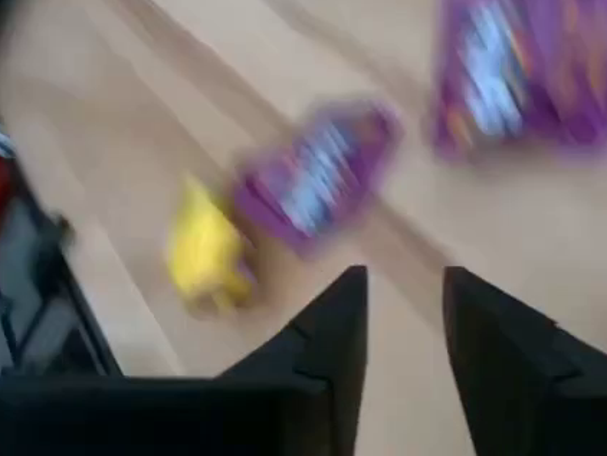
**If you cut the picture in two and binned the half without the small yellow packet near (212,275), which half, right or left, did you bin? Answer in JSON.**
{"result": "right"}

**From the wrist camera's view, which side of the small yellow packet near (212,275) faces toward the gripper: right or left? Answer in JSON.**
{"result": "right"}

